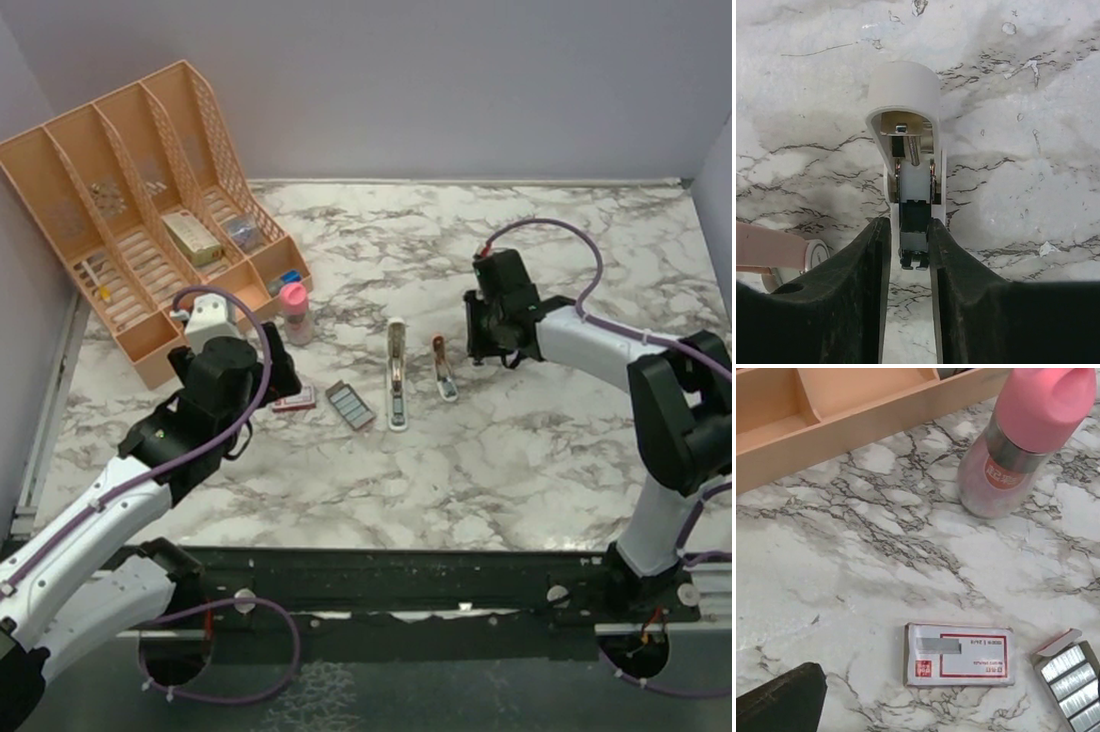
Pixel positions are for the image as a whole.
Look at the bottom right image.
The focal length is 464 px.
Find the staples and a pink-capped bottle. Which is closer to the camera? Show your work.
Staples: at (1072, 694), depth ~ 31.4 cm
Pink-capped bottle: at (1028, 429), depth ~ 22.2 cm
Depths: 22.2 < 31.4
Answer: pink-capped bottle
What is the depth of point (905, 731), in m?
0.29
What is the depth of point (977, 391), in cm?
32.6
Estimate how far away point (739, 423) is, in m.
0.27
